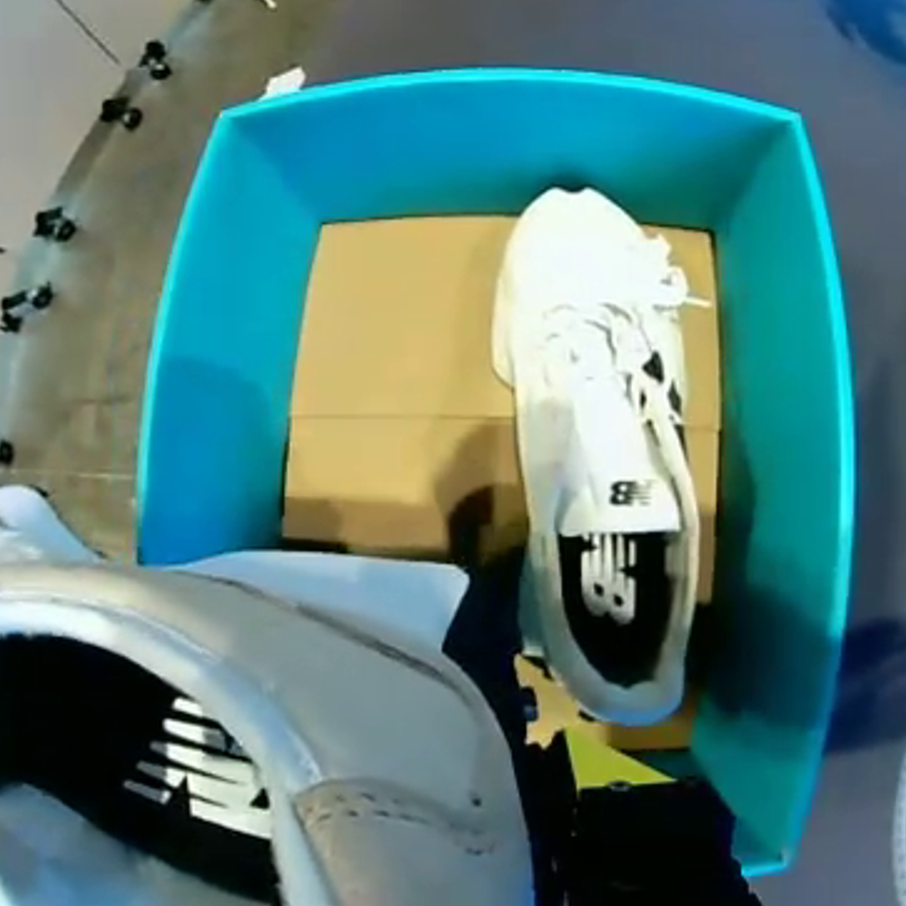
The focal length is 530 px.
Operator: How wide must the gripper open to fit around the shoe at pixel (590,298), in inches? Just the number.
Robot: 2.9
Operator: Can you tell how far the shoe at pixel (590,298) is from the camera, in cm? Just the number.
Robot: 23.0
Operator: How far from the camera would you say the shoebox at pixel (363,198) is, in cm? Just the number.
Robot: 28.5
